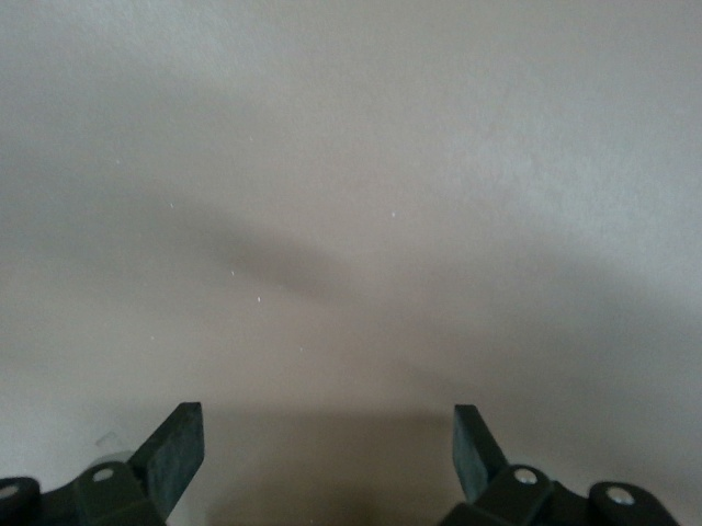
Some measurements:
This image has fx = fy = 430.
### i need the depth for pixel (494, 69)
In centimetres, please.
Maybe 25.5cm.

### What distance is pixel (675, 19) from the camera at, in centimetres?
24.7cm, roughly.

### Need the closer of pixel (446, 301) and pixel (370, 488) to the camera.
It looks like pixel (446, 301) is nearer.

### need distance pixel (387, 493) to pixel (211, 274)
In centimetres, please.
Roughly 22.6cm.

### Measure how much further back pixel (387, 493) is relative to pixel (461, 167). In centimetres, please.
Just about 7.4cm.

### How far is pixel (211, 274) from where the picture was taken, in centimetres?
Pixel (211, 274) sits about 29.1cm away.

